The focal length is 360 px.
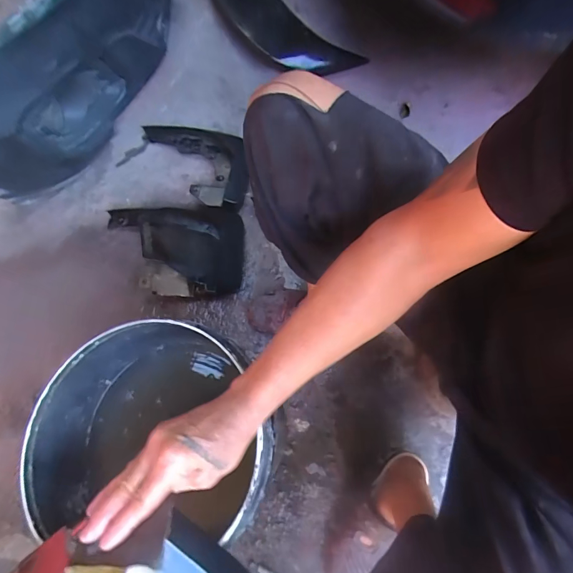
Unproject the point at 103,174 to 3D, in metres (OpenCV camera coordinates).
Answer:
(-0.547, -0.336, 1.068)

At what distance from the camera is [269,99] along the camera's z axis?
1.251ft

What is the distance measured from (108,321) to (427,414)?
749 millimetres

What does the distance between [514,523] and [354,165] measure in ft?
1.34

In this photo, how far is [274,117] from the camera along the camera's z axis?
1.246 ft

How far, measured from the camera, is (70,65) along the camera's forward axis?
2.803ft

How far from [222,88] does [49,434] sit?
3.303ft

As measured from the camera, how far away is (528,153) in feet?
0.72

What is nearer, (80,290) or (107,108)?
(80,290)

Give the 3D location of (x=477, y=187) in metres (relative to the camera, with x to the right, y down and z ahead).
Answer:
(0.137, -0.071, 0.256)

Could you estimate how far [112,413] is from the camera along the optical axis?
0.56 metres

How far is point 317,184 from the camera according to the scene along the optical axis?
40.0cm

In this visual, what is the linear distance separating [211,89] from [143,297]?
669 millimetres

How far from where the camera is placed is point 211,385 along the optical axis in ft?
1.93

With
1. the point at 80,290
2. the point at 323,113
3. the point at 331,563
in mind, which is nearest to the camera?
the point at 323,113

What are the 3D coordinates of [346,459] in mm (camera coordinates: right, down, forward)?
(121, 349, 718)

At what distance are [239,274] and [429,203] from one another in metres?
0.62

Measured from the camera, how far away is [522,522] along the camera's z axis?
14.33 inches

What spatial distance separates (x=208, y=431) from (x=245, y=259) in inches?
23.19

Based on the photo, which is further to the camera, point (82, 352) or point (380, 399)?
point (380, 399)

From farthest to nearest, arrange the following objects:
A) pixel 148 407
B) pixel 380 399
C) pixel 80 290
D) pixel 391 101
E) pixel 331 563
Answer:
1. pixel 391 101
2. pixel 80 290
3. pixel 380 399
4. pixel 331 563
5. pixel 148 407

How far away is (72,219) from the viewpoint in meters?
1.02

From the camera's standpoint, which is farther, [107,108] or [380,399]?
[107,108]
